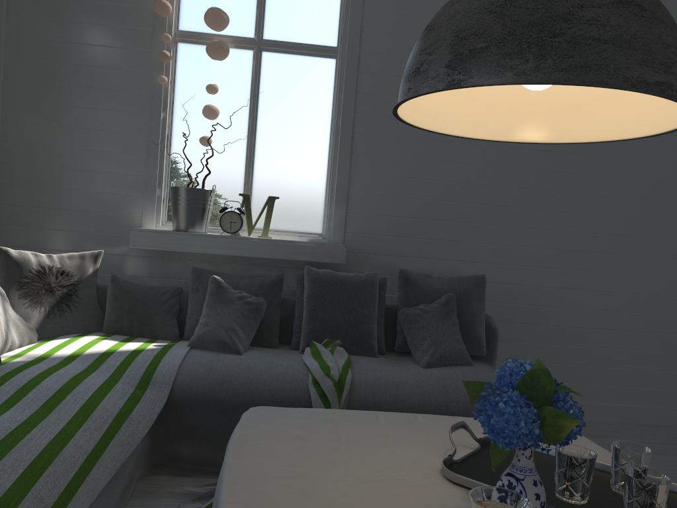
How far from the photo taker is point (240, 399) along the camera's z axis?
3046 millimetres

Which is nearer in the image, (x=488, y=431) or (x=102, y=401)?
(x=488, y=431)

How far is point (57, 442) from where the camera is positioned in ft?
6.92

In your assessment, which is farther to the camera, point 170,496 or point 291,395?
point 291,395

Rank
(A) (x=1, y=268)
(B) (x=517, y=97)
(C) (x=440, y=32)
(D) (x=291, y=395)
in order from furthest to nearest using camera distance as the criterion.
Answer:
(A) (x=1, y=268)
(D) (x=291, y=395)
(B) (x=517, y=97)
(C) (x=440, y=32)

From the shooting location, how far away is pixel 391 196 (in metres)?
4.41

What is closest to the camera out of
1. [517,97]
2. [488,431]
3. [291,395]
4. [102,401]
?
[488,431]

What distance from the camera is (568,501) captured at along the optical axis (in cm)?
140

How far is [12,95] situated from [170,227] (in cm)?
142

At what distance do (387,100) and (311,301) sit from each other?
5.43 ft

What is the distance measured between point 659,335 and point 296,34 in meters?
3.65

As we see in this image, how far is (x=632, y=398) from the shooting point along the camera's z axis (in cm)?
466

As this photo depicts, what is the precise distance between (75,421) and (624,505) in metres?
1.97

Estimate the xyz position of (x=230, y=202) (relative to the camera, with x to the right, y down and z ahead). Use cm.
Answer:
(-81, -47, 439)

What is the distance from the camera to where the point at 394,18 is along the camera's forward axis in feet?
14.2

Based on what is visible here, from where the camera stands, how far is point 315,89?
4.38m

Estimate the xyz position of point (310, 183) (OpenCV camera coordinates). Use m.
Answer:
(-0.21, -0.61, 4.43)

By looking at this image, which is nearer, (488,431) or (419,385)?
(488,431)

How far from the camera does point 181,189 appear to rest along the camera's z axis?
13.2ft

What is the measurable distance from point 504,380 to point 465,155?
3372 millimetres

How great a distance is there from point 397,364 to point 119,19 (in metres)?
3.10

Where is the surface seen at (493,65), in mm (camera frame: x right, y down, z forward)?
(264, -339, 1000)

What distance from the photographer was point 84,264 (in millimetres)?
3824
